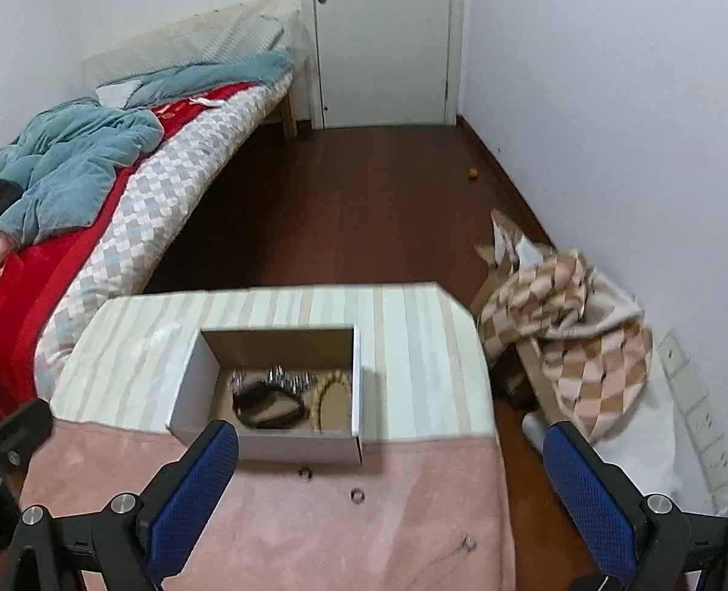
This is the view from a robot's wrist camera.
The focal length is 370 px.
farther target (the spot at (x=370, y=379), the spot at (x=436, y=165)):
the spot at (x=436, y=165)
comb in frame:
N
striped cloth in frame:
Y
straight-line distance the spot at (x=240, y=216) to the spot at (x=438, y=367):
1332 millimeters
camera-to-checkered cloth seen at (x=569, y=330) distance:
698 millimeters
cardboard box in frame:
Y
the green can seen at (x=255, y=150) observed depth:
not in frame
